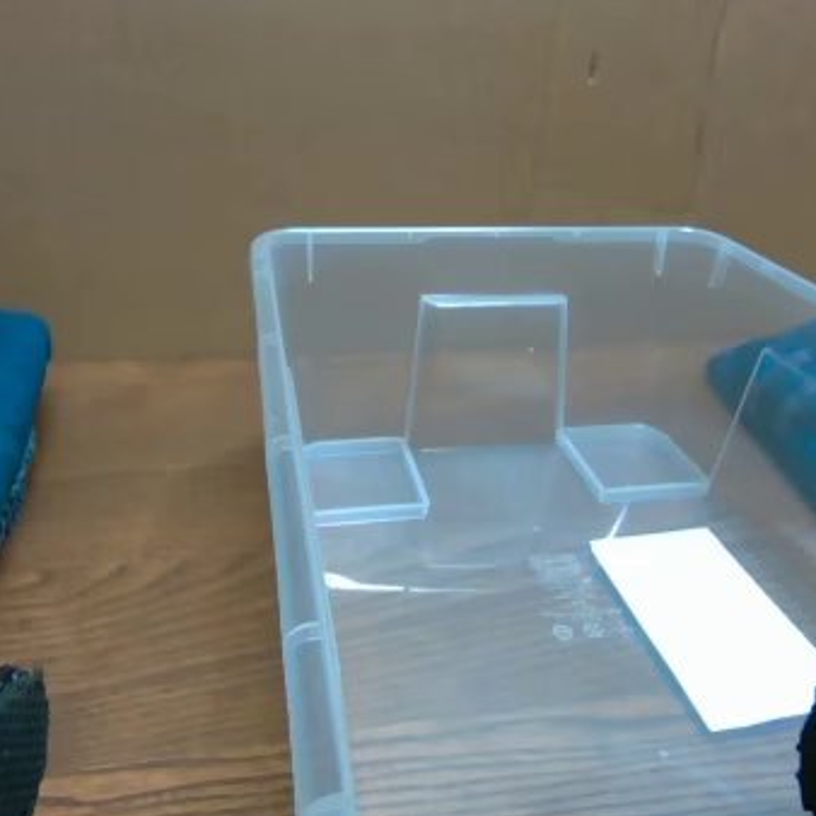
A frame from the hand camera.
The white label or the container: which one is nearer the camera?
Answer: the white label
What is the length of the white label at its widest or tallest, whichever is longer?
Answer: 4.6 inches
